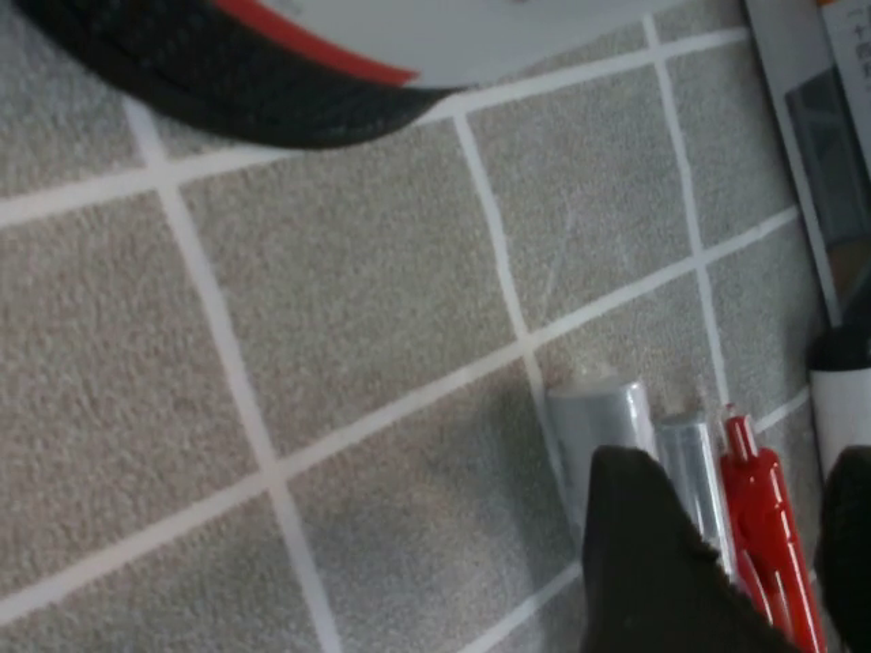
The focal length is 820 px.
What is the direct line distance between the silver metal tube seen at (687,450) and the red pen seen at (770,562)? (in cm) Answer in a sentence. Measured point to point, the silver metal tube seen at (687,450) and the red pen seen at (770,562) are 2.7 centimeters apart.
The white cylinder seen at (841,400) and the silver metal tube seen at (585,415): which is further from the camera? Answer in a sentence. Between the white cylinder seen at (841,400) and the silver metal tube seen at (585,415), the one lying at greater depth is the white cylinder.
